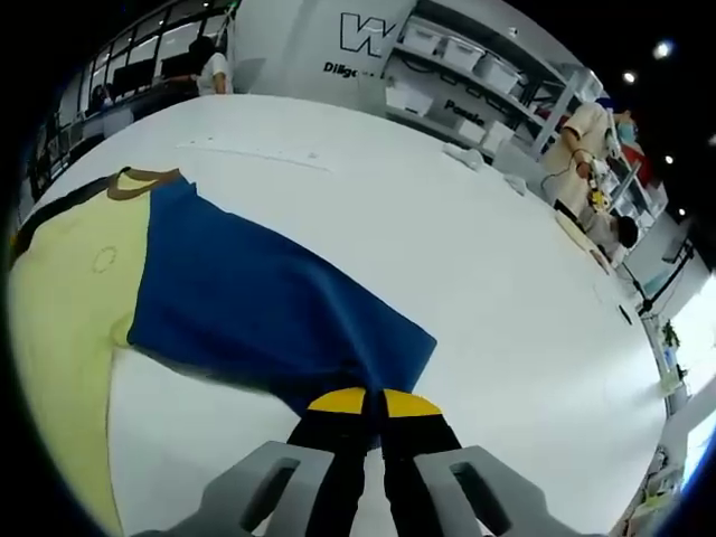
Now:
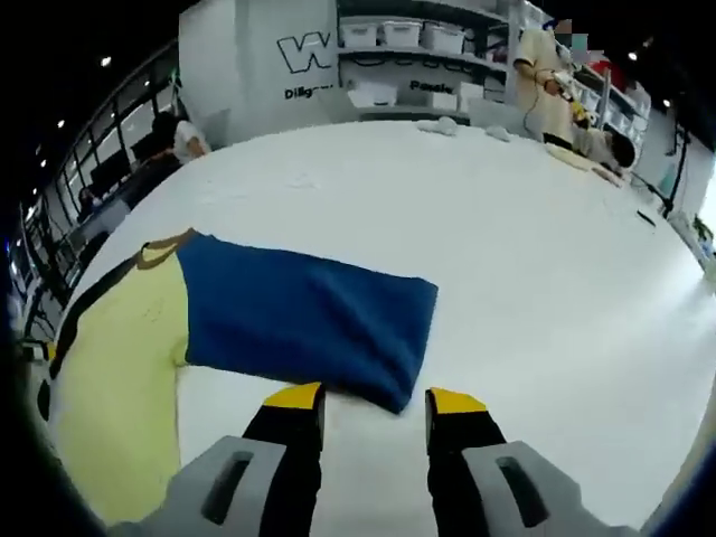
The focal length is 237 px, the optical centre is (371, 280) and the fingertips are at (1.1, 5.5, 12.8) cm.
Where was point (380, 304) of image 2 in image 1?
[376, 340]
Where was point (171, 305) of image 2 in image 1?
[126, 257]
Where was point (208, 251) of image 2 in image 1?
[185, 203]
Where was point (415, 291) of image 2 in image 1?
[414, 338]
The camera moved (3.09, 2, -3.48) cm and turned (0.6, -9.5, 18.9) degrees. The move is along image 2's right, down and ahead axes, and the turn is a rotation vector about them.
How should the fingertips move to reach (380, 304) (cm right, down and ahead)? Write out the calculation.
Match in image 1: (376, 340)
Lens distortion: small
Without the rotation = (376, 340) rotated by (-0.6, 9.5, -18.9) degrees = (435, 333)
Disparity in x = 435 - 380 = 55 px
Pixels from centre = 435 - 371 = 64 px
Depth = (focal length · move right - pixels from centre · move ahead) / disparity = (237 · 3.09 - 64 · (-3.48)) / 55 = (732.33 - (-222.72)) / 55 = 955.05 / 55 = 17.4 cm
Right of the camera = (x - centre x) · depth / focal length = (380 - 371) · 17.4 / 237 = 0.7 cm
Down from the camera = (y - centre y) · depth / focal length = (304 - 280) · 17.4 / 237 = 1.8 cm
Offset = (right, down, depth) - fingertips = (0.7, 1.8, 17.4) - (1.1, 5.5, 12.8) = (-0.4, -3.7, 4.6) cm
If I closed now, would that point be between the fingertips? no
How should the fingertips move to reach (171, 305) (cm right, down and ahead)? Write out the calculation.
Match in image 1: (126, 257)
Lens distortion: too large to triangulate
Estimated depth ≈ 18.0 cm
Right of the camera ≈ -20.7 cm
Down from the camera ≈ 2.7 cm
Offset = (right, down, depth) - fingertips = (-20.7, 2.7, 18.0) - (1.1, 5.5, 12.8) = (-21.8, -2.8, 5.2) cm
If I closed now, would that point be between the fingertips? no
